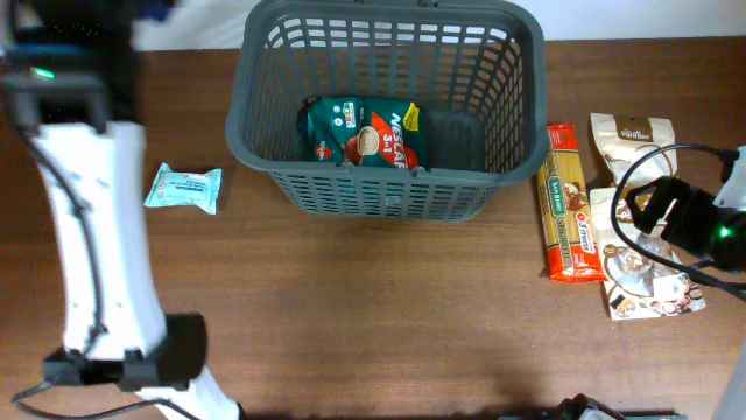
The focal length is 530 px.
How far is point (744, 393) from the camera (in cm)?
40.8
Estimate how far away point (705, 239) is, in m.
0.558
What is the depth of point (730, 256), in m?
0.527
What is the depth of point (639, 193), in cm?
63.7
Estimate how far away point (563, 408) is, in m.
0.718
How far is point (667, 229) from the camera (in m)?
0.578
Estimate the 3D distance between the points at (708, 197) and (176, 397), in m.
0.590
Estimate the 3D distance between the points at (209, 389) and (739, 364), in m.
0.519
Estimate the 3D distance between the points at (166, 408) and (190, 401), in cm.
3.1
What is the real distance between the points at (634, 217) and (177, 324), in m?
0.505
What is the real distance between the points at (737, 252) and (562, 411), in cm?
32.0
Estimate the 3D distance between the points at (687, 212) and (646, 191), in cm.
6.5
